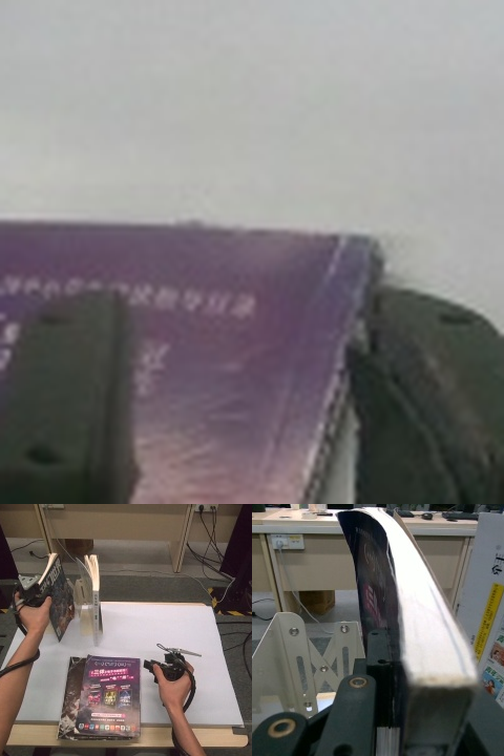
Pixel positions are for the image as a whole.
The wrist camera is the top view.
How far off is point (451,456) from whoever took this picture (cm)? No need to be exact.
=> 8 cm
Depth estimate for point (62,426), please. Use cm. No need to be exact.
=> 8 cm
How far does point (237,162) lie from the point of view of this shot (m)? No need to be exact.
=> 0.22 m
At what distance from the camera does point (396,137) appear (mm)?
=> 210 mm
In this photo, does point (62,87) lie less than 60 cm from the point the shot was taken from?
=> yes
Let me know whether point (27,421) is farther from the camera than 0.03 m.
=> yes
